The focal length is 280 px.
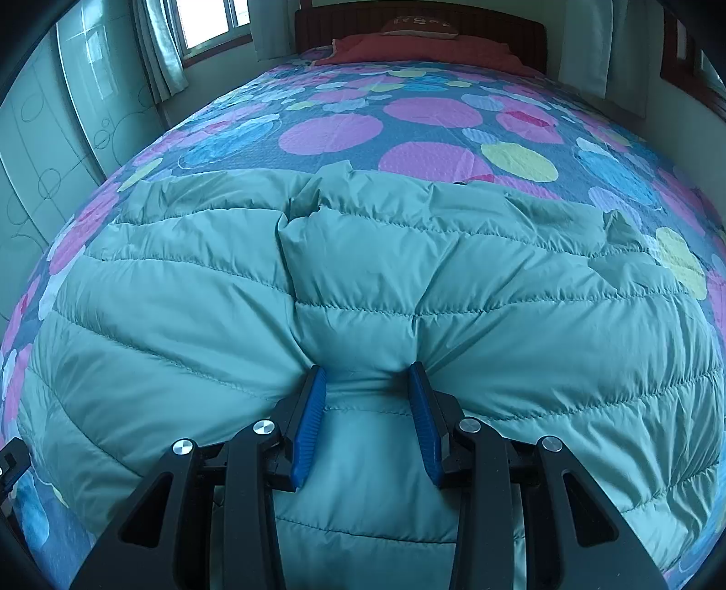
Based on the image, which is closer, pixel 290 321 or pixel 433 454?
pixel 433 454

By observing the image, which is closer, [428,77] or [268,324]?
[268,324]

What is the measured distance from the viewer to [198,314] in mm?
110

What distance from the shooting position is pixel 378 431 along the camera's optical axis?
0.104m

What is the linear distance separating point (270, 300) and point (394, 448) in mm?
82

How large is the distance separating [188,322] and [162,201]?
13.4 cm

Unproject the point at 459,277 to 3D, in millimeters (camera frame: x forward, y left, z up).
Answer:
(126, -45, 8)

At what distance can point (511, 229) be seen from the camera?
0.143m

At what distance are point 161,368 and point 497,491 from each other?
13.0cm

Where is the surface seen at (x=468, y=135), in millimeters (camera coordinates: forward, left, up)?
(300, -133, 206)

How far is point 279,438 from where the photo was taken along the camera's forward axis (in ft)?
0.235

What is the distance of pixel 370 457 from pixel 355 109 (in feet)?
1.500

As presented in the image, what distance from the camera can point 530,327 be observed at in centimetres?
10.9

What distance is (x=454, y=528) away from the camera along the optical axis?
70mm

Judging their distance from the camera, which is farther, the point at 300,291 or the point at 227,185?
the point at 227,185

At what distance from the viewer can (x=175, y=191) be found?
17.2 cm

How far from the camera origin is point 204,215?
13.9cm
